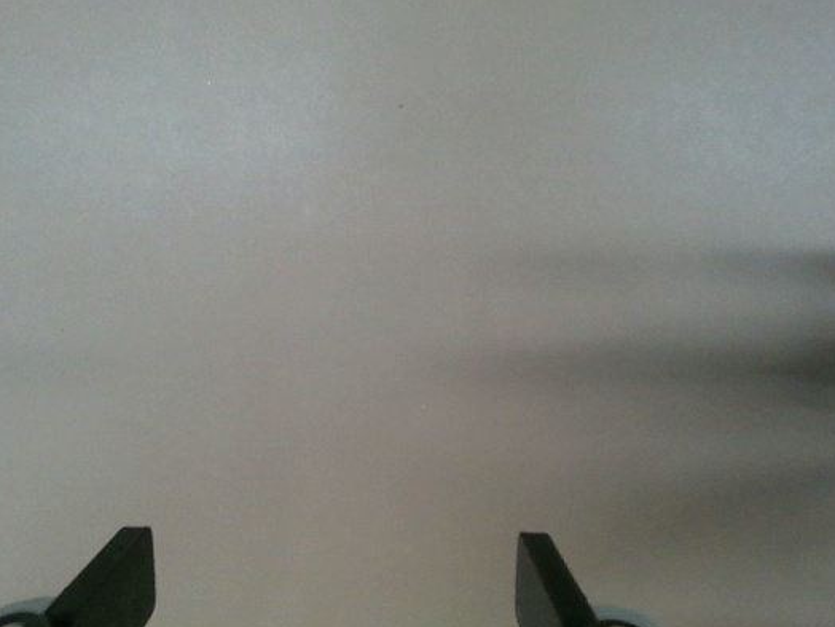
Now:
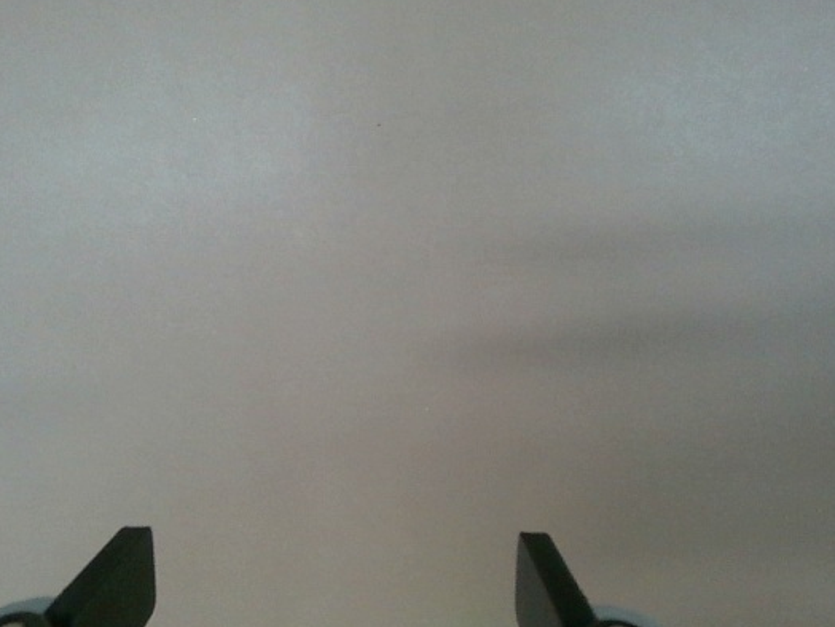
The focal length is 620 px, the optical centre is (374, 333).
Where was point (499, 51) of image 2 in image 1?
[534, 39]
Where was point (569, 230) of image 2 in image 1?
[589, 234]
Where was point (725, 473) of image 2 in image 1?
[725, 501]
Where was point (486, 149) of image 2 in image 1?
[511, 141]
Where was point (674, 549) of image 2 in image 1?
[664, 574]
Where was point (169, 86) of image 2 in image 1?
[185, 45]
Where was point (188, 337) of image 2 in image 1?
[183, 309]
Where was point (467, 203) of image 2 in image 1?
[485, 196]
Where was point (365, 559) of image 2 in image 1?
[345, 554]
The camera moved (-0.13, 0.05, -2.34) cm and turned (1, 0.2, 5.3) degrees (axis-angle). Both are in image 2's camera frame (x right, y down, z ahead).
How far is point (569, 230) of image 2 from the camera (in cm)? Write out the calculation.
Match in image 1: (589, 234)
Lens distortion: small
Corrected for the turn = (589, 234) rotated by (-1, -0.2, -5.3) degrees = (576, 226)
Shift in x = 576 - 569 = 7 px, too small to triangulate
Estimated depth: about 56.5 cm
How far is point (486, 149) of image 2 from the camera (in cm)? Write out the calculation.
Match in image 1: (511, 141)
Lens distortion: small
Corrected for the turn = (511, 141) rotated by (-1, -0.2, -5.3) degrees = (490, 141)
Shift in y = 141 - 149 = -8 px, too small to triangulate
Estimated depth: about 55.2 cm
